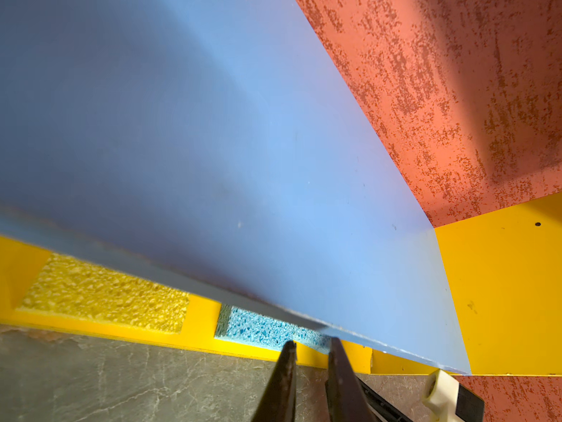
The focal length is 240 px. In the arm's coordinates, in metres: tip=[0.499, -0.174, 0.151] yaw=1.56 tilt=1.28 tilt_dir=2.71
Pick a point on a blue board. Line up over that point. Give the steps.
Blue board: at (297, 218)
Going straight down, the gripper lands at: (146, 366)
Error right in the picture ~ -0.021 m, ignoring height (the point only appears right of the landing spot because of the viewpoint)
Error up in the picture ~ 0.044 m
Picture right, in the arm's axes = (cos(yaw), sin(yaw)) = (cos(1.56), sin(1.56)) = (0.011, 1.000)
Picture up, in the arm's axes = (-sin(yaw), cos(yaw)) = (-1.000, 0.011)
Move = error right * picture right + error up * picture up = -0.021 * (0.011, 1.000) + 0.044 * (-1.000, 0.011) = (-0.044, -0.021) m
Goal = tip + move = (0.499, -0.174) + (-0.044, -0.021) = (0.455, -0.195) m
Length of the move = sqrt((-0.044)**2 + (-0.021)**2) = 0.049 m
Lined up before the move (within 0.02 m)? 0.049 >= 0.02, so no
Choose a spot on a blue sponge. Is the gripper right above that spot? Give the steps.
Blue sponge: at (247, 328)
Going straight down, the gripper lands at: (146, 366)
Error right in the picture ~ 0.056 m
Error up in the picture ~ 0.028 m
Picture right, in the arm's axes = (cos(yaw), sin(yaw)) = (cos(1.56), sin(1.56)) = (0.011, 1.000)
Picture up, in the arm's axes = (-sin(yaw), cos(yaw)) = (-1.000, 0.011)
Move = error right * picture right + error up * picture up = 0.056 * (0.011, 1.000) + 0.028 * (-1.000, 0.011) = (-0.027, 0.056) m
Goal = tip + move = (0.499, -0.174) + (-0.027, 0.056) = (0.472, -0.118) m
Length of the move = sqrt((-0.027)**2 + 0.056**2) = 0.062 m
Lined up (within 0.02 m)? 0.062 >= 0.02, so no
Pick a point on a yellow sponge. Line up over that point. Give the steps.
Yellow sponge: at (77, 289)
Going straight down, the gripper lands at: (146, 366)
Error right in the picture ~ -0.057 m
Error up in the picture ~ 0.028 m
Picture right, in the arm's axes = (cos(yaw), sin(yaw)) = (cos(1.56), sin(1.56)) = (0.011, 1.000)
Picture up, in the arm's axes = (-sin(yaw), cos(yaw)) = (-1.000, 0.011)
Move = error right * picture right + error up * picture up = -0.057 * (0.011, 1.000) + 0.028 * (-1.000, 0.011) = (-0.029, -0.057) m
Goal = tip + move = (0.499, -0.174) + (-0.029, -0.057) = (0.470, -0.231) m
Length of the move = sqrt((-0.029)**2 + (-0.057)**2) = 0.064 m
Lined up before the move (within 0.02 m)? 0.064 >= 0.02, so no
